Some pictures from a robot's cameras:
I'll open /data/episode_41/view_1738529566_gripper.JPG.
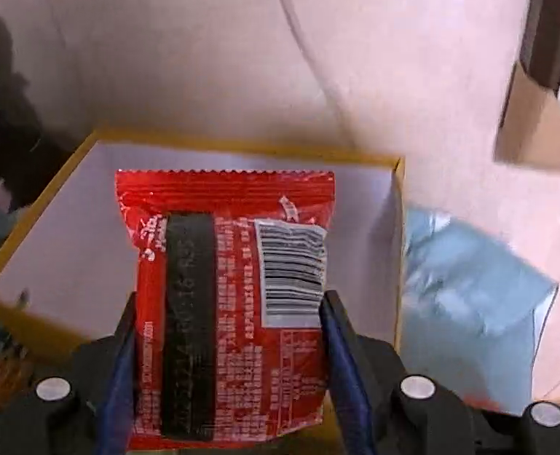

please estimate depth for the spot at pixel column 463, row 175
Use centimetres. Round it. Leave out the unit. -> 44
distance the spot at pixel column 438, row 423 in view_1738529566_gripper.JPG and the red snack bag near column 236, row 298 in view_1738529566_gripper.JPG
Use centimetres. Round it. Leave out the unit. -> 6
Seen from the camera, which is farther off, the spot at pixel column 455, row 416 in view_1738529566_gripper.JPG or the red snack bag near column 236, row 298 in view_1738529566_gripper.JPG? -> red snack bag near column 236, row 298 in view_1738529566_gripper.JPG
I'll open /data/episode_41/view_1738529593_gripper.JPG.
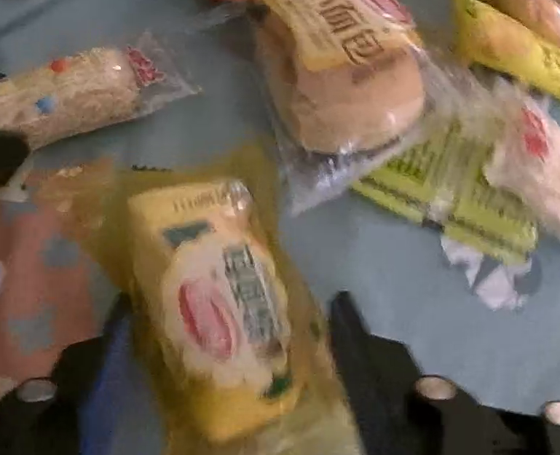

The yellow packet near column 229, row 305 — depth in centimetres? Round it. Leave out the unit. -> 11
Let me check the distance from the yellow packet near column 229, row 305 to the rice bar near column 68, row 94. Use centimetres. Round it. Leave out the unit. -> 10
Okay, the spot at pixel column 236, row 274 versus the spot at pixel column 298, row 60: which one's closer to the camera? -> spot at pixel column 236, row 274
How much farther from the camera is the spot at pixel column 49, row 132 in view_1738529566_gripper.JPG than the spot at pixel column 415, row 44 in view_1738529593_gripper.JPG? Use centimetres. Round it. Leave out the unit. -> 41
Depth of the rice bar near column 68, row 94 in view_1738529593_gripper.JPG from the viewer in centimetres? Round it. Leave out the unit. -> 14
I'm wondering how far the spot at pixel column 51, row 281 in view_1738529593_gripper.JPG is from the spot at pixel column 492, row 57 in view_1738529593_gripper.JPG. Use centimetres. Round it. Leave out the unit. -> 19
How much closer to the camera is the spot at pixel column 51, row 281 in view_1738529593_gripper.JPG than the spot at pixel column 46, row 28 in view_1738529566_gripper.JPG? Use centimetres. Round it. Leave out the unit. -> 28
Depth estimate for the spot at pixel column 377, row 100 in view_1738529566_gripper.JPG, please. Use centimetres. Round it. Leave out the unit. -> 41
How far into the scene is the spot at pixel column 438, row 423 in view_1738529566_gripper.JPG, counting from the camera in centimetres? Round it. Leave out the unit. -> 7
